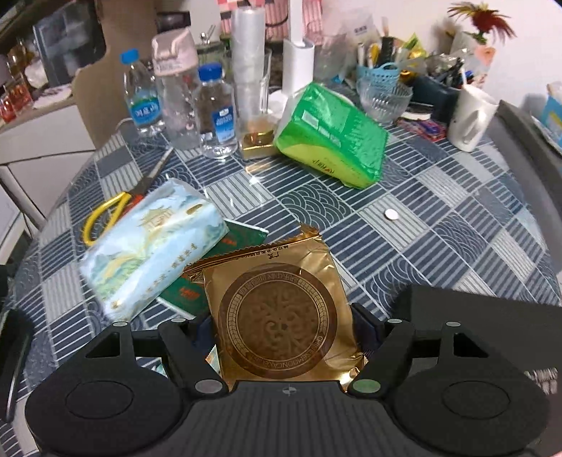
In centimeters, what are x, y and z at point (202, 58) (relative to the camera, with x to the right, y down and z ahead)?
(-14.2, -30.6, 39.8)

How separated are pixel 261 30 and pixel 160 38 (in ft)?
0.471

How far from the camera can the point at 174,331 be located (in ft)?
0.271

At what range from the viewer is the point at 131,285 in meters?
0.210

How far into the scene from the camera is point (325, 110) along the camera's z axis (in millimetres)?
317

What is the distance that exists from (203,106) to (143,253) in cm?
21.8

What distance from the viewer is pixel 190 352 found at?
0.229ft

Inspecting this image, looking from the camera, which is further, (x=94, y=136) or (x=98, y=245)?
(x=94, y=136)

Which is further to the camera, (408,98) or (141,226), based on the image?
(408,98)

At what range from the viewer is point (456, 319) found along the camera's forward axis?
0.201 meters

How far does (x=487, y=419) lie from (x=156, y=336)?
3.88 inches

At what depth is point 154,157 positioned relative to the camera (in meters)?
0.407

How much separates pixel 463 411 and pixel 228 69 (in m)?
0.449

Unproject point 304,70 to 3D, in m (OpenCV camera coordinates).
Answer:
(0.041, -0.291, 0.432)

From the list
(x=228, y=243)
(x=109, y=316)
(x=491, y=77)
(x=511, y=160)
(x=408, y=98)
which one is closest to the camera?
(x=109, y=316)

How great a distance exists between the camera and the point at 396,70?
0.445 m

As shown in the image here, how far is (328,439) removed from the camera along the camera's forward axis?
3.8 centimetres

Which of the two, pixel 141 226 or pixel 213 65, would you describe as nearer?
pixel 141 226

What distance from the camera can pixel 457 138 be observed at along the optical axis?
42.4 centimetres

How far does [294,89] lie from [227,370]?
480 millimetres

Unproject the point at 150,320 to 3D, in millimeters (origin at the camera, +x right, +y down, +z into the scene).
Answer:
(-135, 93, 243)

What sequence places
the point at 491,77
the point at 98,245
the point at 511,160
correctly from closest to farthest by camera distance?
1. the point at 98,245
2. the point at 511,160
3. the point at 491,77

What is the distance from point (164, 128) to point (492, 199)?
59.9 centimetres
